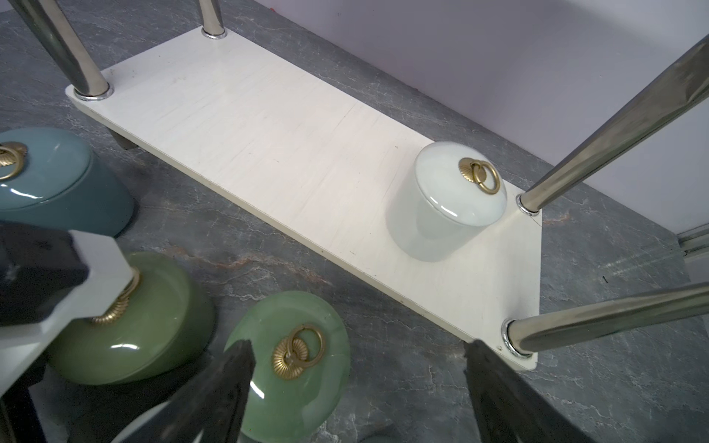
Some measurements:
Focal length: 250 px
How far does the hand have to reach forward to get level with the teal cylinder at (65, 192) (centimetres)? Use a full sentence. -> Along the gripper's pointing direction, the teal cylinder at (65, 192) lies ahead of the fingertips by 10.6 centimetres.
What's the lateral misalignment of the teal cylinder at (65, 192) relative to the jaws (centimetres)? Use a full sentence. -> With respect to the gripper tips, the lateral displacement of the teal cylinder at (65, 192) is 21.7 centimetres left.
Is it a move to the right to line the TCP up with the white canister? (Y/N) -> Y
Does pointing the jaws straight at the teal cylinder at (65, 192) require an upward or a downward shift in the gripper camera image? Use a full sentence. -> To point straight at the teal cylinder at (65, 192), the robot's hand shifts in its camera picture up.
